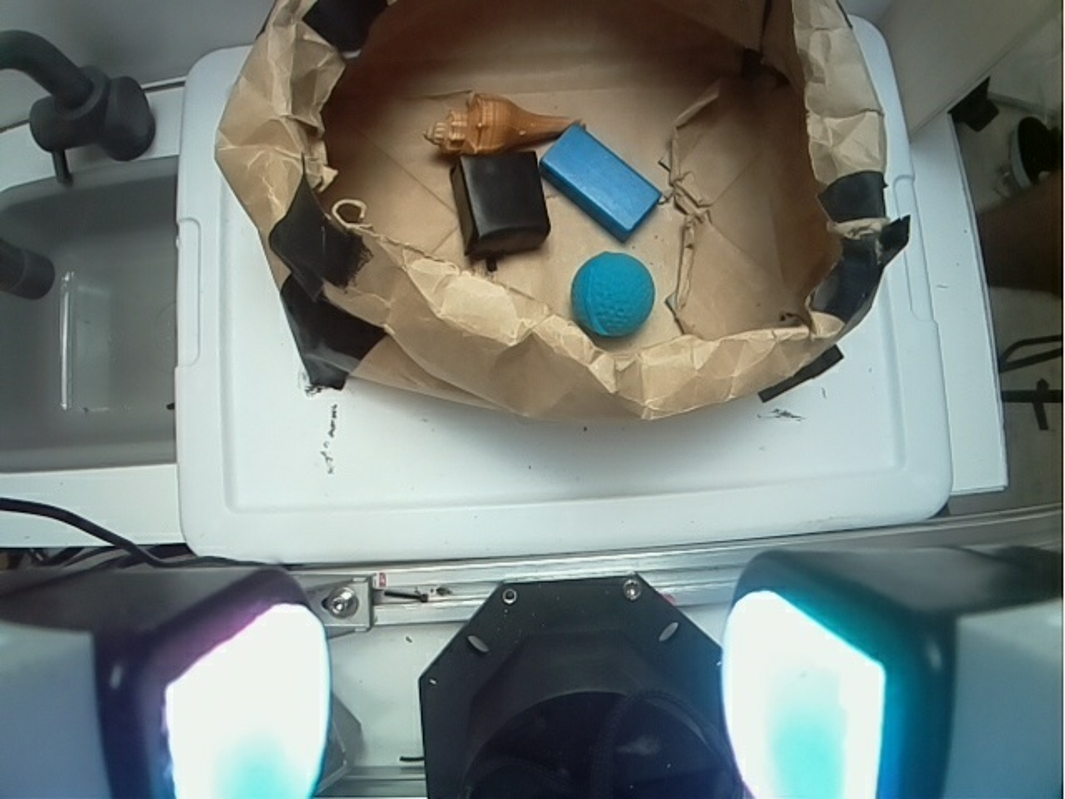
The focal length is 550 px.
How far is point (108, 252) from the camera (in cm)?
30.0
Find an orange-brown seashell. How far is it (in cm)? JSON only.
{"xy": [495, 122], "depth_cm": 27.6}
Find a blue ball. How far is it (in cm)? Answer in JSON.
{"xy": [614, 295], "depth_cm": 26.6}
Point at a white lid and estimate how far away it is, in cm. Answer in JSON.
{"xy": [549, 475], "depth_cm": 28.5}
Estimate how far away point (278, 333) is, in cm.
29.2
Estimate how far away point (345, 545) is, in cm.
28.2
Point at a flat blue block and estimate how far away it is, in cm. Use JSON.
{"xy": [599, 182], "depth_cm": 28.7}
